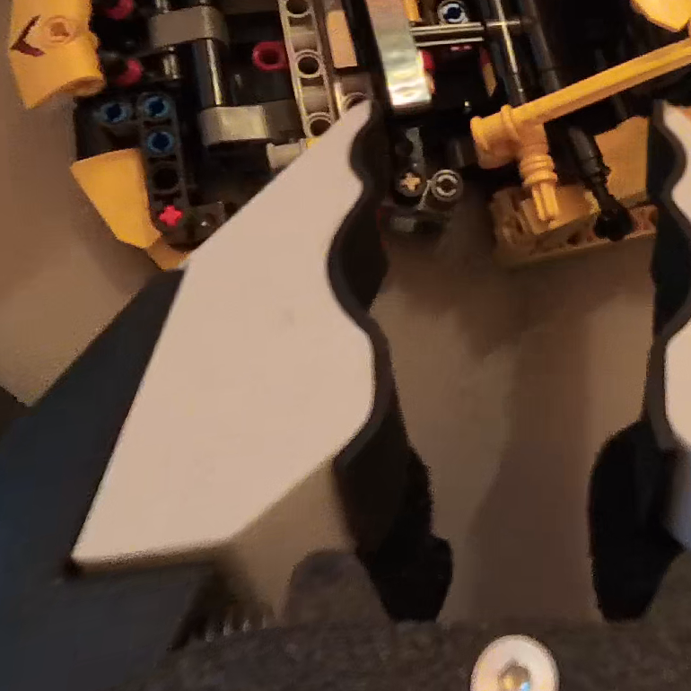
Question: distance from camera to the surface at 504,146, in centimetres? A rough figure will do. Digits only.
Answer: 14

Question: depth check: the surface at 436,114 beyond the surface at 237,477? True or false?
Answer: True.

Question: is the surface at 280,688 more distant from the lens than the surface at 332,358
True or false?
Answer: False.

Question: Depth reading at the surface at 563,8, in centimetres? A rough figure will do. Digits only.
Answer: 14

Question: Would the surface at 607,24 be more than 21 centimeters from the camera in this shot? True or false?
Answer: False.

